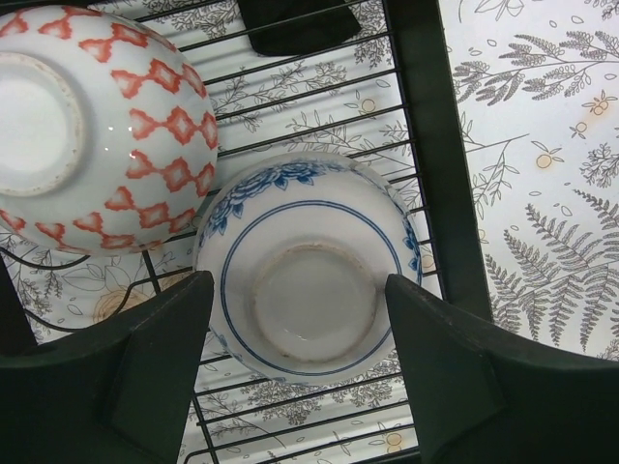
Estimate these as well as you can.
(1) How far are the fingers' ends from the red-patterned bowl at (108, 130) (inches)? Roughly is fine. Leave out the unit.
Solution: 4
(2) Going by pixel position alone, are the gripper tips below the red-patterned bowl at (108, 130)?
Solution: yes
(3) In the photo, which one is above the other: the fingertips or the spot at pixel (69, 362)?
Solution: the fingertips
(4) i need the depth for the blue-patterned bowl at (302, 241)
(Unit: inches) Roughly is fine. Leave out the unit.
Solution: 5
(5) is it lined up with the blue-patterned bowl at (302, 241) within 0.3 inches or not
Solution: no
